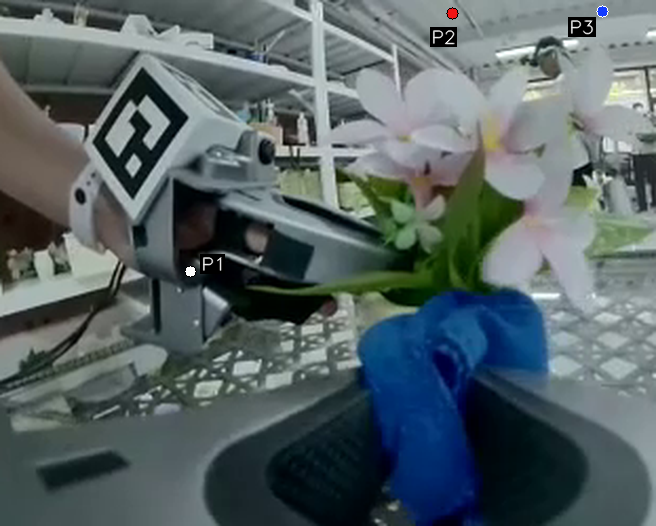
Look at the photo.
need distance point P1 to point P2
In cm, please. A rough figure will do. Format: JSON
{"result_cm": 453}
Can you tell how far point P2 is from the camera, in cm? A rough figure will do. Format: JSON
{"result_cm": 307}
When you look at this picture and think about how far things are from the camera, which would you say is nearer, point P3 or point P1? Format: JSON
{"result": "point P1"}
